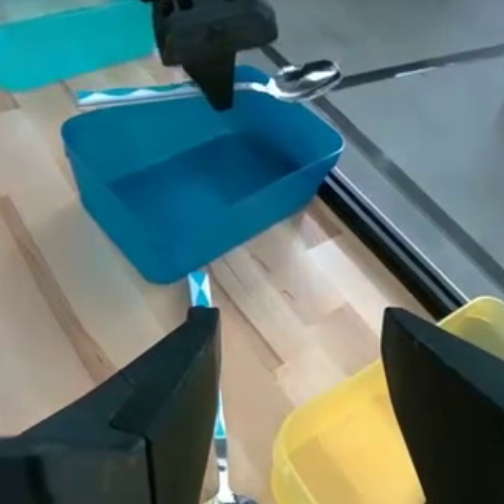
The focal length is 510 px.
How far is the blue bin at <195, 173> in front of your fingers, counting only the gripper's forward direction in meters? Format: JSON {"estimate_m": 0.329}
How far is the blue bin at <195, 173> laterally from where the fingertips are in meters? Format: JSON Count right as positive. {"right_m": -0.072}
